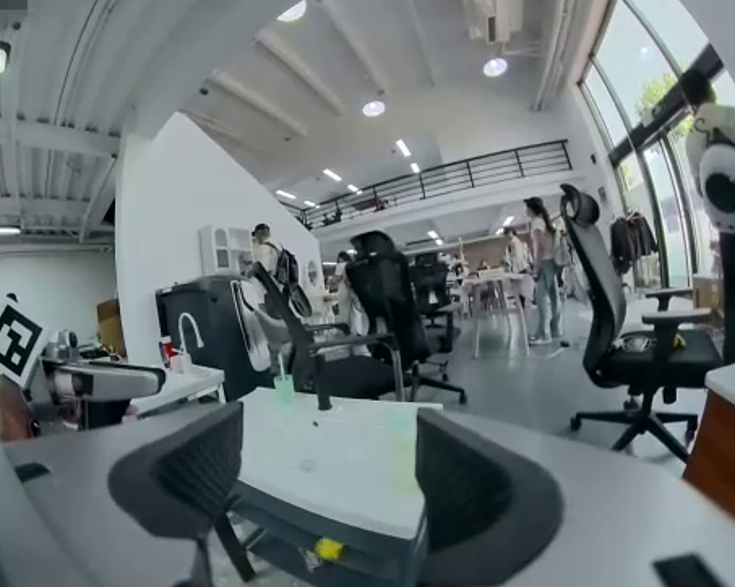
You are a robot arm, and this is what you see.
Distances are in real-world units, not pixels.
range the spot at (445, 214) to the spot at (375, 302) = 528 cm
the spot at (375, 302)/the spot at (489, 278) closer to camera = the spot at (375, 302)
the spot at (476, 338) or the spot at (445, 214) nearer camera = the spot at (476, 338)
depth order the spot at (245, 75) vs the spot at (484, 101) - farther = the spot at (484, 101)
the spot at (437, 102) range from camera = 545 cm
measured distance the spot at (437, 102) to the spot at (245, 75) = 480 cm
